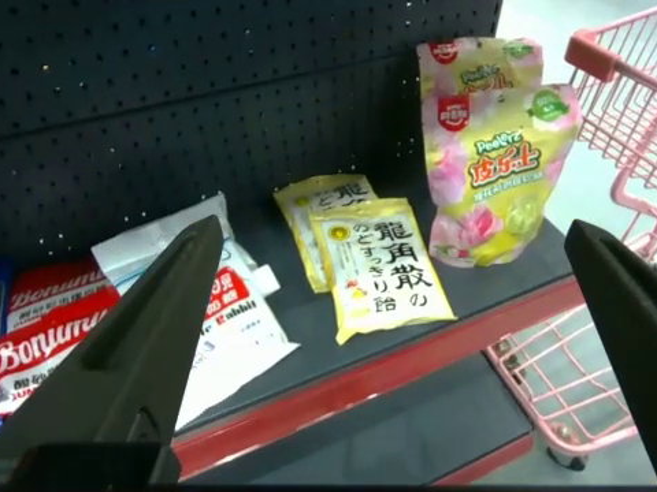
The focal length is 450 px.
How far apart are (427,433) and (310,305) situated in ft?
1.417

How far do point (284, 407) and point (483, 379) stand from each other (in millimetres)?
531

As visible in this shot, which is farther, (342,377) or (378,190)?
(378,190)

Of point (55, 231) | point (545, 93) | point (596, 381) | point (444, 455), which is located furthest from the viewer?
point (596, 381)

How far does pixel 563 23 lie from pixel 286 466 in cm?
280.4

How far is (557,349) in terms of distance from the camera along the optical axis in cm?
98.5

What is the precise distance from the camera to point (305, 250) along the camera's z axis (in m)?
0.547

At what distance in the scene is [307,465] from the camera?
2.489 feet

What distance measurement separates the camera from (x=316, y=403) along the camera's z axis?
1.505ft

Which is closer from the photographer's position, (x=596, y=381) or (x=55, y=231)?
(x=55, y=231)

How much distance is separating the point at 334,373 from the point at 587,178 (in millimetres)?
1397

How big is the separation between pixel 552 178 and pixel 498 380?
49.1 cm

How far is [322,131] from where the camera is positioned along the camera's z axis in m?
0.605

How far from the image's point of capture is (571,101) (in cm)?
45.1

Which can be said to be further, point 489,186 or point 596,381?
point 596,381

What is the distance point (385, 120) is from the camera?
0.626 m

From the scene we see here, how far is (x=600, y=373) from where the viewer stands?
3.015 feet

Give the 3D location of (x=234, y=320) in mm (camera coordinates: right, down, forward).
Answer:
(-93, 75, 459)

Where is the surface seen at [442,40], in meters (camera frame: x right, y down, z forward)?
(0.148, -0.266, 0.580)

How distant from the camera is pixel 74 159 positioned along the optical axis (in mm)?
517

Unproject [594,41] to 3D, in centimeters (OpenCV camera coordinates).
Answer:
(30.6, -23.6, 50.0)

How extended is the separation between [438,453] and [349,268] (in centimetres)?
45.4

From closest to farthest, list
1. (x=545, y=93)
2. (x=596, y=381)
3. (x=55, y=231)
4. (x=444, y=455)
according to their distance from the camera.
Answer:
(x=545, y=93)
(x=55, y=231)
(x=444, y=455)
(x=596, y=381)
